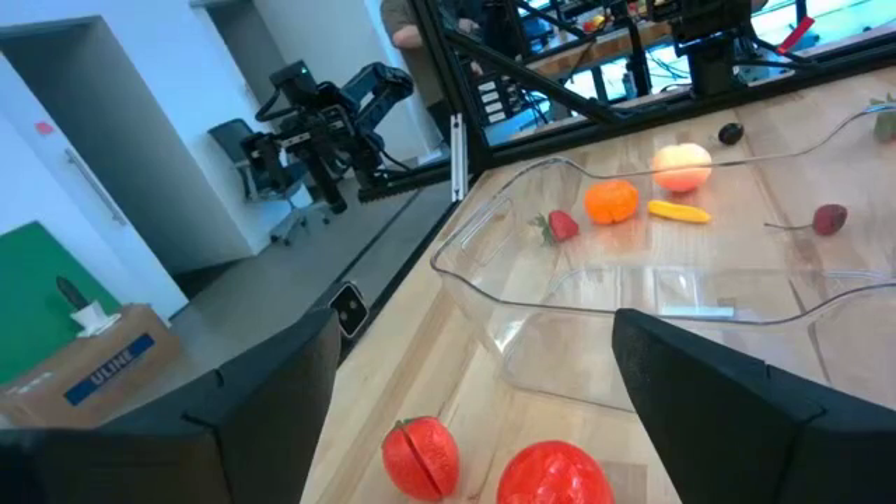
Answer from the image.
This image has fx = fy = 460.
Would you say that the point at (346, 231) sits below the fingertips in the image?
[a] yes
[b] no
[b] no
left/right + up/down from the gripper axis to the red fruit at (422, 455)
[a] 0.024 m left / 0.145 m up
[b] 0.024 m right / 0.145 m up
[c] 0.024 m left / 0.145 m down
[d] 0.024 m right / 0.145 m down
[c] 0.024 m left / 0.145 m down
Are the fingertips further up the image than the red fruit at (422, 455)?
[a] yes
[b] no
[a] yes
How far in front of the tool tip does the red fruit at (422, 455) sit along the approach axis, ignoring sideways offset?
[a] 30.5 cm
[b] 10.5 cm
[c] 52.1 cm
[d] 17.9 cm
[b] 10.5 cm
